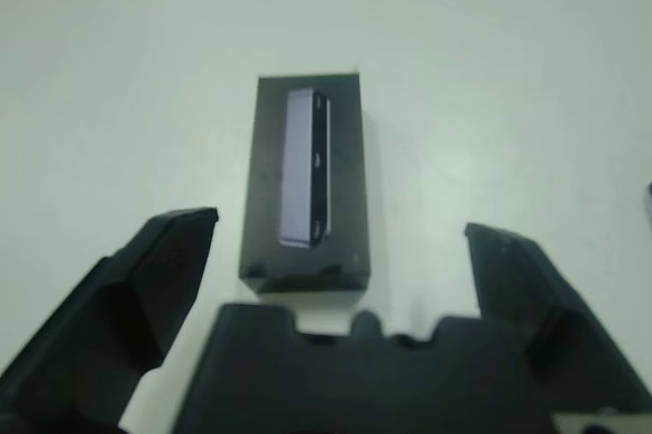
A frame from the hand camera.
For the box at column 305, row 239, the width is 5.4 cm.
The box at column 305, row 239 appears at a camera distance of 14.4 cm.
